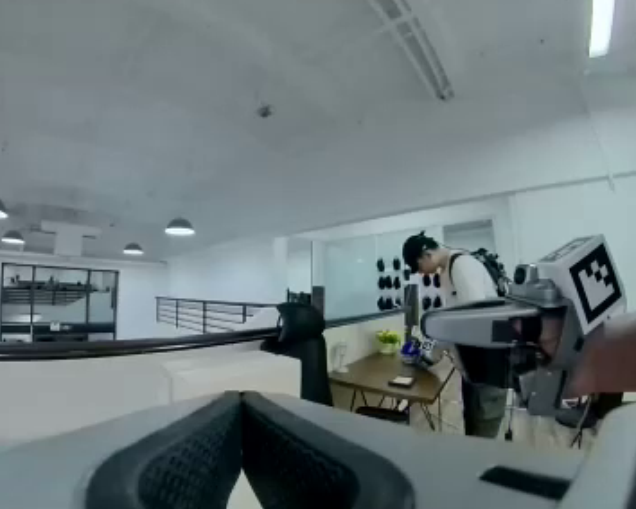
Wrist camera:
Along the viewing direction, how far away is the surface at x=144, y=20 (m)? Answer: 1.67 m
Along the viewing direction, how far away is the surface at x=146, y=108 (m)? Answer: 2.76 m
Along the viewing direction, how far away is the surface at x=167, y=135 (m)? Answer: 3.39 m
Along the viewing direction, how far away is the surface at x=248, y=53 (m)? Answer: 2.37 m
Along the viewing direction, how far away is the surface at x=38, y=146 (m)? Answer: 2.54 m
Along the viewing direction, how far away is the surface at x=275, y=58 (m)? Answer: 2.51 m
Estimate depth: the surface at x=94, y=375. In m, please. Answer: 0.57 m
